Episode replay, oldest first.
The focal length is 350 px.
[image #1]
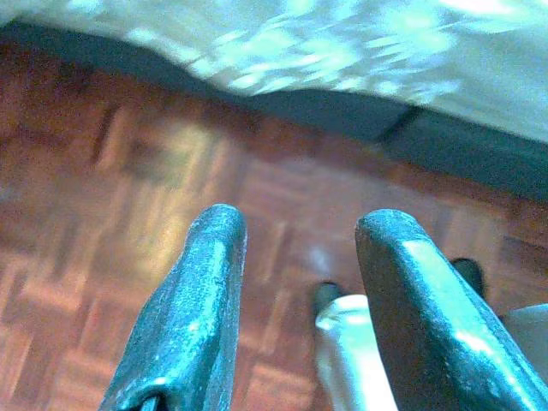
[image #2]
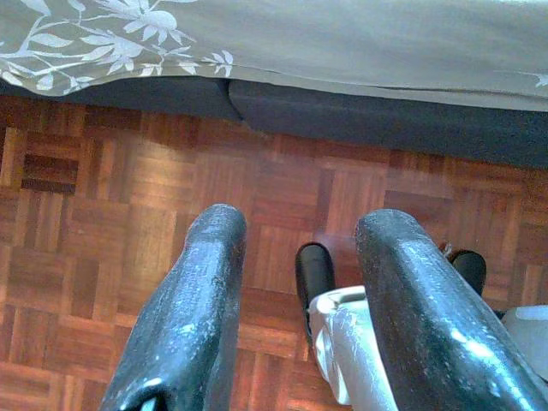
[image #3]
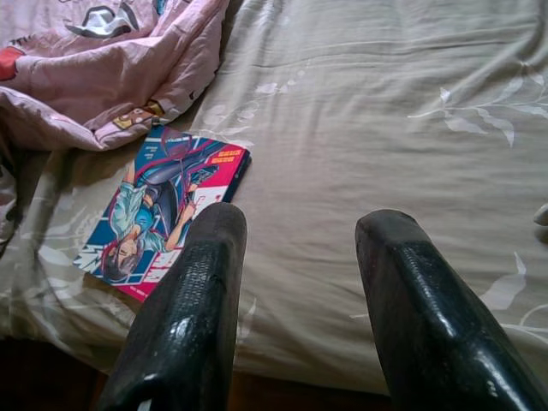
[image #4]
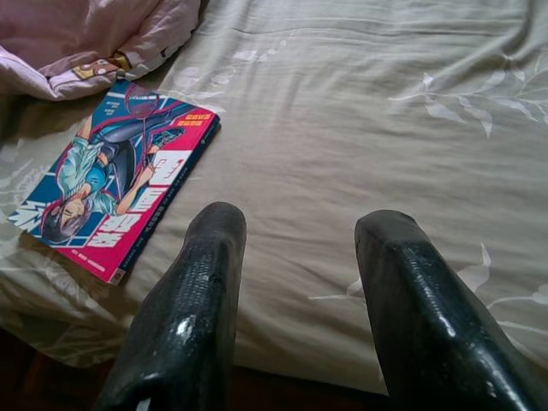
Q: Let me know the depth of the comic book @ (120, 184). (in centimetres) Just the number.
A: 36.4
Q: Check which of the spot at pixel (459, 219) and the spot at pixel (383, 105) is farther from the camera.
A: spot at pixel (383, 105)
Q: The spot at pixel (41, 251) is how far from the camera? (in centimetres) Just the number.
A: 36.2
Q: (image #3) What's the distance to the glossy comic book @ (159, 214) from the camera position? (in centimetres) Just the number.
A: 40.8
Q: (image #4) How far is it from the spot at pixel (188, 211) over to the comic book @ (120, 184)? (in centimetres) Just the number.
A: 8.4
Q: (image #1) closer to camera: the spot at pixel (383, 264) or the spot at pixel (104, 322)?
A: spot at pixel (383, 264)
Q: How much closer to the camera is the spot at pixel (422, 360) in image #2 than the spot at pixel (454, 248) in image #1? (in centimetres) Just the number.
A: 61.7
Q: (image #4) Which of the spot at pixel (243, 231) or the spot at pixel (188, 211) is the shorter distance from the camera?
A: spot at pixel (243, 231)
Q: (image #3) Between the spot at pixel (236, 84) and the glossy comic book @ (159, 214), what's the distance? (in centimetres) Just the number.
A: 19.8
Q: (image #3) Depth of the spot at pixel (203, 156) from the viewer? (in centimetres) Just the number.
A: 42.2
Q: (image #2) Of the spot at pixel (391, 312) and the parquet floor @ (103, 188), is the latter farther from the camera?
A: Yes
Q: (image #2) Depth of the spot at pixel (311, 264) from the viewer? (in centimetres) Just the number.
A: 66.1
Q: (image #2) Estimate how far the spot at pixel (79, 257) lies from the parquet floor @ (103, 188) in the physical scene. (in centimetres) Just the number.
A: 15.5
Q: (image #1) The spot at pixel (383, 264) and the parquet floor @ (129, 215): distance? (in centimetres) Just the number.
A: 75.6
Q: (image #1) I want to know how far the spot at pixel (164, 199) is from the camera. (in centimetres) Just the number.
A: 74.2
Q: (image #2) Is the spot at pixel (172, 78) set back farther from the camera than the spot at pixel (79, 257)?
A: No
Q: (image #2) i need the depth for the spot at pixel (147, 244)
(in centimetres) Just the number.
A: 72.2
